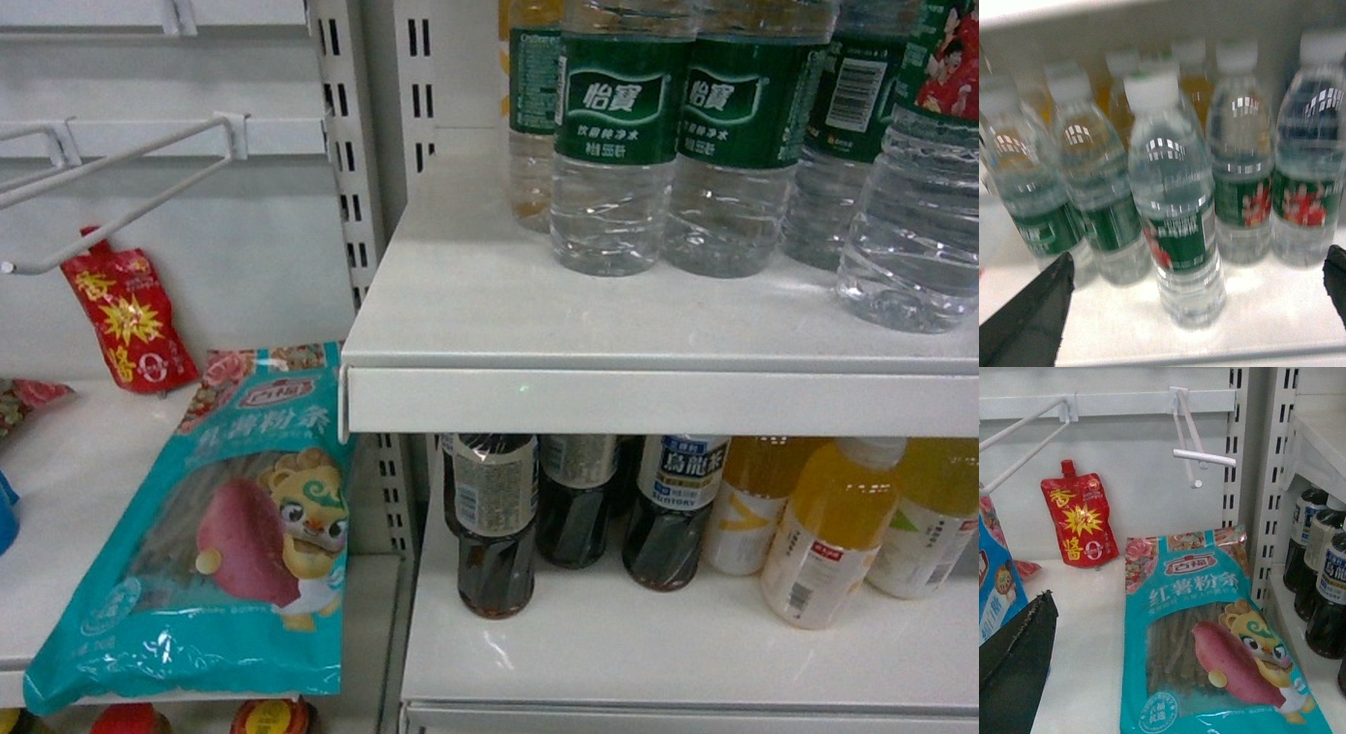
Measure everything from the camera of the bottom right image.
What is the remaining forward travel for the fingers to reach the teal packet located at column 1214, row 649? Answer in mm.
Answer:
roughly 221 mm
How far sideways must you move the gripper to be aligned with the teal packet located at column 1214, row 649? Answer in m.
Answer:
right by 0.033 m
